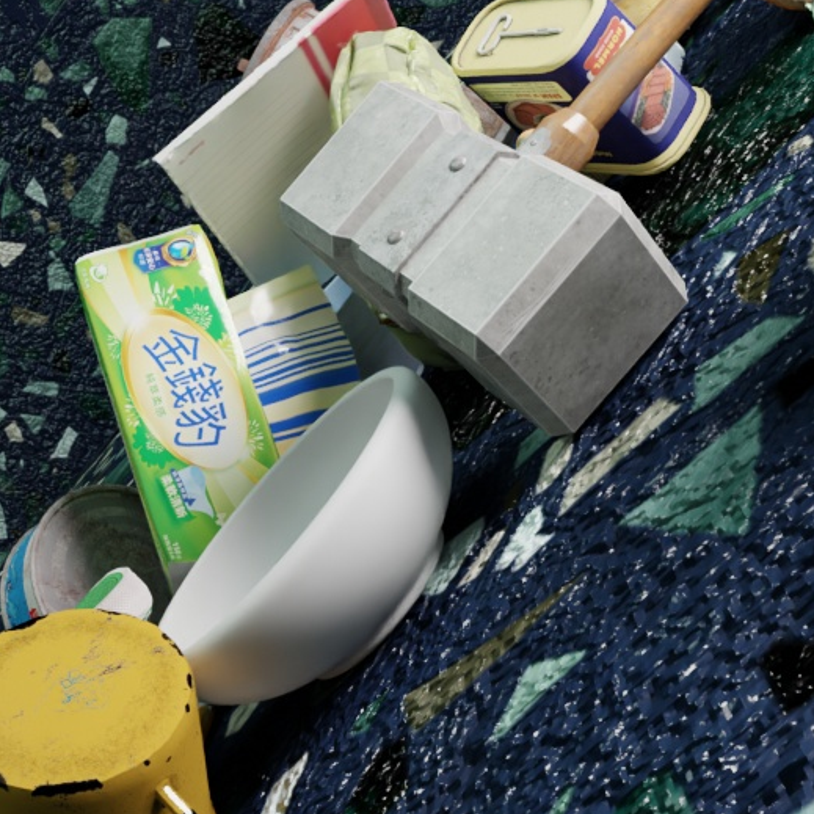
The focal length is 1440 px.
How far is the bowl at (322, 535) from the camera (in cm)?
64.0
